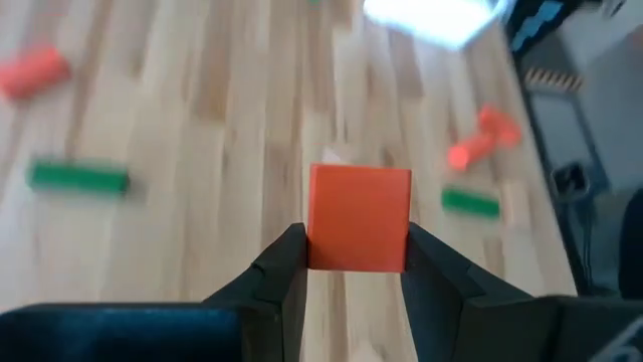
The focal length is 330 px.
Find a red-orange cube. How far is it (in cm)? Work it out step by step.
Pixel: (360, 195)
Opposite edges: (355, 271), (361, 166)
Span in pixels = √((361 − 355)² + (271 − 166)²) = 105 px
Actual span ≈ 3.1 cm
Distance from the camera = focal length × actual span / span in pixels = 330 × 3.1 / 105 = 9.7 cm
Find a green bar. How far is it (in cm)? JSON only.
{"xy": [463, 201], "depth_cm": 40.4}
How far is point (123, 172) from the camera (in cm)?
30.4
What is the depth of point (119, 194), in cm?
30.3
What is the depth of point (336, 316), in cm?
32.5
